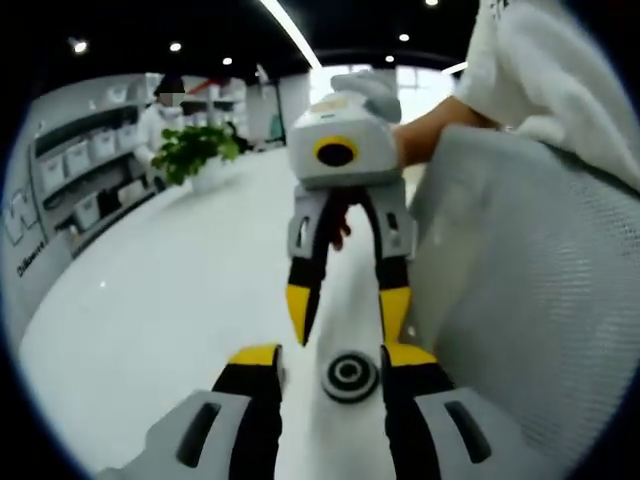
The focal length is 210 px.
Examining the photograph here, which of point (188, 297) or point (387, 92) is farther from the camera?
point (188, 297)

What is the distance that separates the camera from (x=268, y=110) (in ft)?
13.03

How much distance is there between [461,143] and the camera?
18.0 centimetres

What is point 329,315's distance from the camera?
0.682ft

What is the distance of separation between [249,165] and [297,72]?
14.401 feet

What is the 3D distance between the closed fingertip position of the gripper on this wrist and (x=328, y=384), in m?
0.04

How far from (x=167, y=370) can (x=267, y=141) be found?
199.0cm

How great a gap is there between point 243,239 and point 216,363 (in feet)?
0.78

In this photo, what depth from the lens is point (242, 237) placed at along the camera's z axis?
367 mm

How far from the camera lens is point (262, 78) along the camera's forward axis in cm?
153.6

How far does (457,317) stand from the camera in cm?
15.7

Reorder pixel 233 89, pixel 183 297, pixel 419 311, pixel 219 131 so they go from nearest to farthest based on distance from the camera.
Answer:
pixel 419 311
pixel 183 297
pixel 219 131
pixel 233 89

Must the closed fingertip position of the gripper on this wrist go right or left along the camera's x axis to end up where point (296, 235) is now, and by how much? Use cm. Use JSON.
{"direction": "left", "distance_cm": 2.8}

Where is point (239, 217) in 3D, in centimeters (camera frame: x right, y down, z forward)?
(-19.7, -6.4, 45.1)

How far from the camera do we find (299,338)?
152 millimetres

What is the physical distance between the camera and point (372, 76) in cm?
10.8

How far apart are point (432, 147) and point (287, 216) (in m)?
0.30

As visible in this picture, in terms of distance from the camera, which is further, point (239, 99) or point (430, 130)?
point (239, 99)

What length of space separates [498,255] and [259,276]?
0.884 feet

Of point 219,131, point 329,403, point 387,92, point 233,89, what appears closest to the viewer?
point 387,92

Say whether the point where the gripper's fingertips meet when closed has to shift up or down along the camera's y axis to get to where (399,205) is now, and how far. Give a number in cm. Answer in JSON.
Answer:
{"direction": "up", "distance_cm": 8.8}

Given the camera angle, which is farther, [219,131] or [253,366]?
[219,131]

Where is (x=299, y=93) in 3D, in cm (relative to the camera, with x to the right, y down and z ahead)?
(-61.8, -347.9, 394.0)

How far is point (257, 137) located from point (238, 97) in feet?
3.91

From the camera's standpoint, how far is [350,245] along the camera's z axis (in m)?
0.31

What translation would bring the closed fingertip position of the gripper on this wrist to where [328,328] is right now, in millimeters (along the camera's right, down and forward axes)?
(-2, 22, 79)

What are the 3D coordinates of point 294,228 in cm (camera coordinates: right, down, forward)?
(-2.6, -1.4, 17.2)
